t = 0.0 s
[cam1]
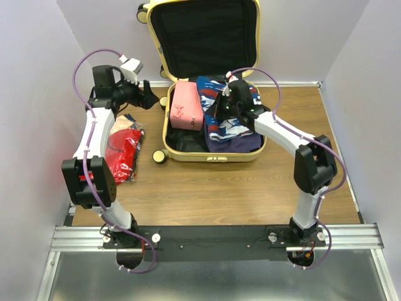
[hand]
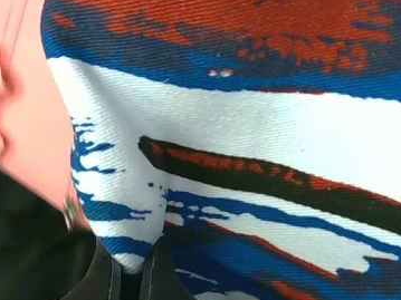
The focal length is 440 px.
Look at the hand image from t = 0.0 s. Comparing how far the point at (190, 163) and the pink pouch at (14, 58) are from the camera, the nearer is the point at (190, 163).
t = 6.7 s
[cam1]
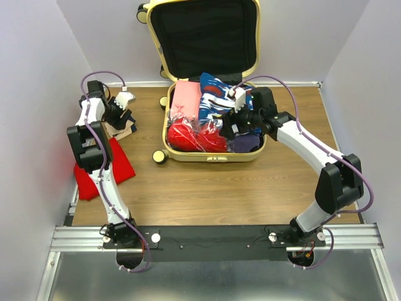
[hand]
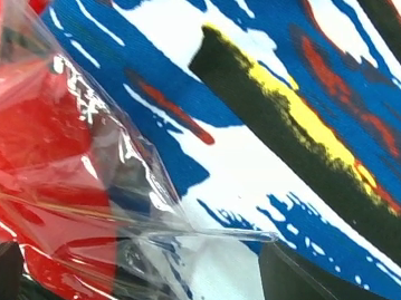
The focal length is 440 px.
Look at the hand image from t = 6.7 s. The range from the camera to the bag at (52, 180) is 17.5 cm.
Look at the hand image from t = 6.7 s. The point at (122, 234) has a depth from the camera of 18.5 cm.
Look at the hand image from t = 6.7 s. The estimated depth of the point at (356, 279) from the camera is 16.7 cm.
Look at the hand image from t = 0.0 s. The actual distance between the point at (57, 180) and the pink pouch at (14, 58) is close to 6.4 cm.
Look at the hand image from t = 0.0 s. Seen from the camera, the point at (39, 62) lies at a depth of 20.3 cm.
